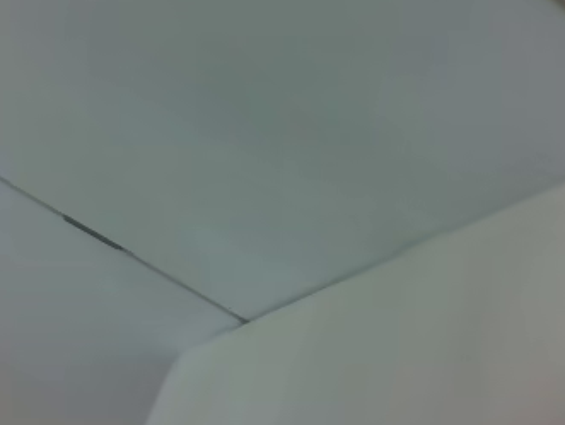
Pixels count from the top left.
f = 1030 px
<question>Which of pixel x=304, y=263 and pixel x=412, y=89 is at the front, depth-wise?</question>
<answer>Pixel x=412, y=89.</answer>
<question>Given pixel x=485, y=0 and pixel x=480, y=173, return the one closer to the camera.</question>
<answer>Pixel x=485, y=0.</answer>
<question>what is distance of pixel x=203, y=152 to the camera
In inches, please.</question>
<answer>21.2 inches.</answer>
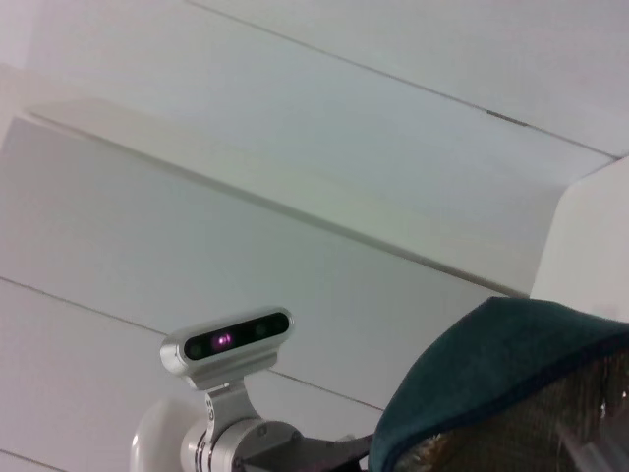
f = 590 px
<question>Which of pixel x=84, y=317 and pixel x=577, y=233 is at the front, depth-wise?</question>
<answer>Pixel x=577, y=233.</answer>
<question>Given pixel x=23, y=383 and pixel x=481, y=151, return the one closer to the camera.</question>
<answer>Pixel x=481, y=151.</answer>
<question>what is distance of pixel x=17, y=241 to the camera
In inches, please.</question>
<answer>49.6 inches.</answer>
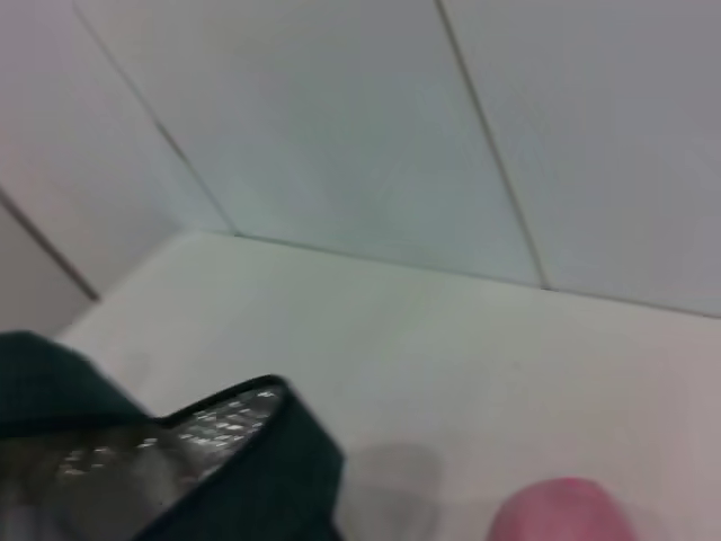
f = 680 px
<question>Which of pixel x=492, y=371 and pixel x=564, y=113 is at the front, depth-wise?</question>
<answer>Pixel x=564, y=113.</answer>
<question>Given pixel x=220, y=225 and pixel x=580, y=178, return the one closer to the camera.</question>
<answer>Pixel x=580, y=178.</answer>
<question>what is distance of pixel x=480, y=105 to the camera
In inches, please.</question>
<answer>14.8 inches.</answer>
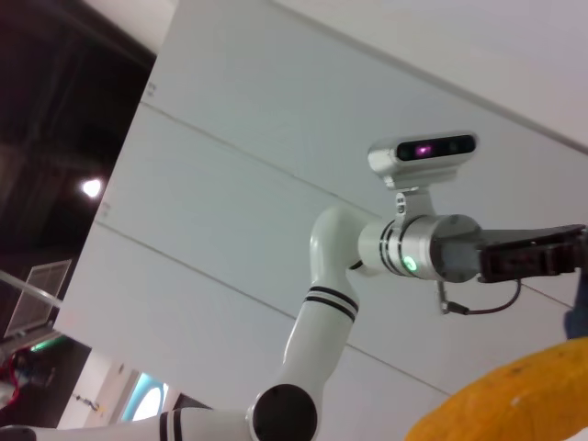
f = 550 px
<question>what is distance of pixel x=206, y=162 to the camera
In inches, please.</question>
<answer>55.1 inches.</answer>
